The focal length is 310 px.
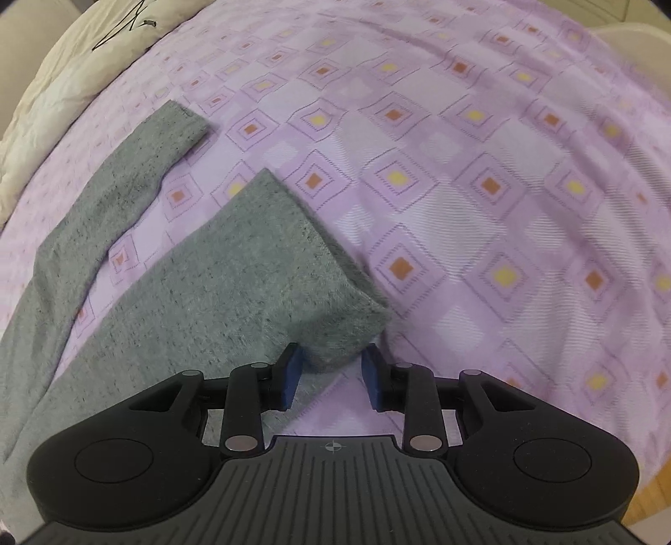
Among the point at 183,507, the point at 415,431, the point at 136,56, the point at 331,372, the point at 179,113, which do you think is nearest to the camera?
the point at 183,507

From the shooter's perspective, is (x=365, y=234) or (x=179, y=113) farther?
(x=179, y=113)

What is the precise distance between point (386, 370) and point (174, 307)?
140 mm

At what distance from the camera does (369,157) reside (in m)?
0.187

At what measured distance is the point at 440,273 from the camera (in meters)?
0.154

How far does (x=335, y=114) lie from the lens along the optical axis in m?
0.206

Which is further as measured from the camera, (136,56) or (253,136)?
(136,56)

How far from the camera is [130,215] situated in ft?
0.737

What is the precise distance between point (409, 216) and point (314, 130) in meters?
0.099

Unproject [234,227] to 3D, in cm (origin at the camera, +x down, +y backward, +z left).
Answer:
(-3.4, -18.2, 6.0)

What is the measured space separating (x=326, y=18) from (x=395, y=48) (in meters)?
0.129

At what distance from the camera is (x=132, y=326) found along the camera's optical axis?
180 millimetres

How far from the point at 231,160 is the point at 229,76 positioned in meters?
0.138

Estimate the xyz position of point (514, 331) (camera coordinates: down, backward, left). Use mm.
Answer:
(25, -135, -91)

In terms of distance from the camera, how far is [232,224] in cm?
18.3

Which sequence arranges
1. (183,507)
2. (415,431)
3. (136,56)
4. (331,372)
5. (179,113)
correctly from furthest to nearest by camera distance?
(136,56) → (179,113) → (331,372) → (415,431) → (183,507)

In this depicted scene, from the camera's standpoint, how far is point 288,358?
10.8 cm

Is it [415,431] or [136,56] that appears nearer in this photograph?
[415,431]

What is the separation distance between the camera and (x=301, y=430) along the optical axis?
139 millimetres

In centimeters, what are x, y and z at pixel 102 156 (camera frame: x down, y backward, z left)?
(-15.8, -28.6, 28.8)

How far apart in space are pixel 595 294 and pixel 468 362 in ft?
0.289

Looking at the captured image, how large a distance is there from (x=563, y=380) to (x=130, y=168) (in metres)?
0.383

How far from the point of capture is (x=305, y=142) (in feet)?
0.666
